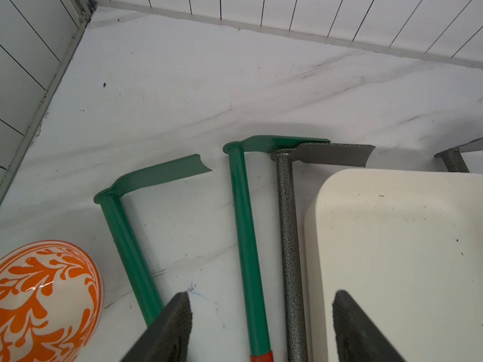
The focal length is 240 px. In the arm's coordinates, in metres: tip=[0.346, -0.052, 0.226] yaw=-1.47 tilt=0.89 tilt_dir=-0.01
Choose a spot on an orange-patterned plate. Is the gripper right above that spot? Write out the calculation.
Orange-patterned plate: at (30, 315)
Where the gripper would land: (227, 286)
Offset right in the picture ≈ -0.197 m
Offset up in the picture ≈ -0.023 m
Picture right, in the arm's axes = (cos(yaw), sin(yaw)) = (cos(-1.47), sin(-1.47)) = (0.101, -0.995)
Picture up, in the arm's axes = (-sin(yaw), cos(yaw)) = (0.995, 0.101)
Move = offset right · picture right + offset up · picture up = -0.197 · (0.101, -0.995) + (-0.023) · (0.995, 0.101) = (-0.043, 0.194) m
Target = tip + move = (0.346, -0.052) + (-0.043, 0.194) = (0.303, 0.142) m
Length of the move = √((-0.043)² + 0.194²) = 0.199 m
Lined up (within 0.02 m)? 0.199 ≥ 0.02, so no
